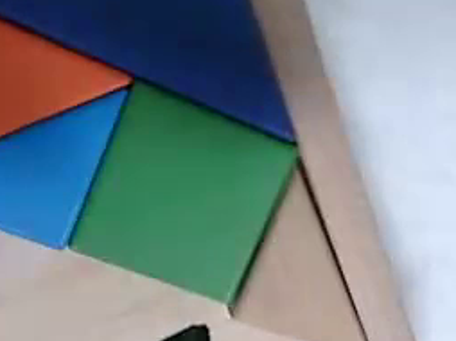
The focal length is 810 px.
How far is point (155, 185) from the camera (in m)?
0.15
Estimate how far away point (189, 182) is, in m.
0.16
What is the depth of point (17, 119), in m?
0.15
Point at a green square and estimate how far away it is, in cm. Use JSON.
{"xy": [189, 183], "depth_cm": 15.6}
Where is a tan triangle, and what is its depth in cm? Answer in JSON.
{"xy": [293, 293], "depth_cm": 17.7}
